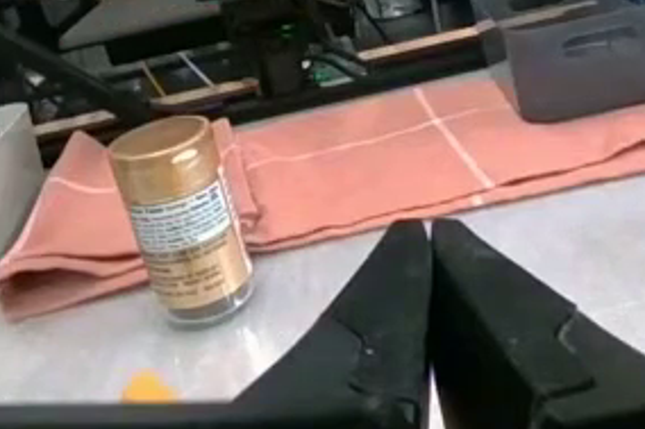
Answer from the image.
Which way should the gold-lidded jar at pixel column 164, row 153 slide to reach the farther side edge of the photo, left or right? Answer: right
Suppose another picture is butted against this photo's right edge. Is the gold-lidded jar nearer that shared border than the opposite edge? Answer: no
